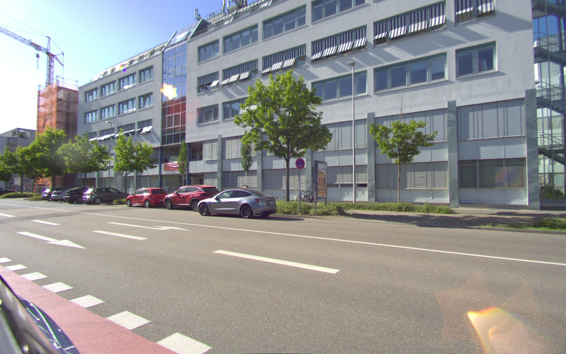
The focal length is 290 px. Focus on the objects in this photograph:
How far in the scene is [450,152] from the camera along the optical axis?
19491mm

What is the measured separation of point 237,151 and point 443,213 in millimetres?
19850

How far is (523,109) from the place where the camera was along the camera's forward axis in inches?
690

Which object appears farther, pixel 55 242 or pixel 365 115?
pixel 365 115

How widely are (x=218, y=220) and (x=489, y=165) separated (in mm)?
17073

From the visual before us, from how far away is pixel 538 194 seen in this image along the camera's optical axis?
16975 millimetres

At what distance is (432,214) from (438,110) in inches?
310

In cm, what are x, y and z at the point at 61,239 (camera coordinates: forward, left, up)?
(855, 632, -180)

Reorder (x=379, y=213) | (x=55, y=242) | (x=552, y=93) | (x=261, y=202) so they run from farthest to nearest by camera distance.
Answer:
(x=552, y=93) > (x=379, y=213) > (x=261, y=202) > (x=55, y=242)

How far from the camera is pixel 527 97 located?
17.4m

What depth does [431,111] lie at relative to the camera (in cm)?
2032

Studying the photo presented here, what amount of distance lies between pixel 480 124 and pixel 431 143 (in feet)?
14.8

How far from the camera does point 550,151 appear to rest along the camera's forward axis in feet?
66.5

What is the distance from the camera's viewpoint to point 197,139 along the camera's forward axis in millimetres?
33578

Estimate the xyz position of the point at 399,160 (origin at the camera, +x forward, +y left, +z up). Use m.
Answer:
(21.42, -8.80, 1.12)

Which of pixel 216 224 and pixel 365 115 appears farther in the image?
pixel 365 115

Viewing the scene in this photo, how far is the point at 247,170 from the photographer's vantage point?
2466 centimetres

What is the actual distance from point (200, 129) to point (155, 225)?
2331 cm

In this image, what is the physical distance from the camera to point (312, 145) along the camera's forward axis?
17833 millimetres

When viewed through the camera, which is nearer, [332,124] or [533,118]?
[533,118]

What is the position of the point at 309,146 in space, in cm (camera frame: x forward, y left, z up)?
(1668, -177, 161)

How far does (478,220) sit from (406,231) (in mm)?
5508

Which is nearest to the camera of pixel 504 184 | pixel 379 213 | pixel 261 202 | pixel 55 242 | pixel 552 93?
pixel 55 242
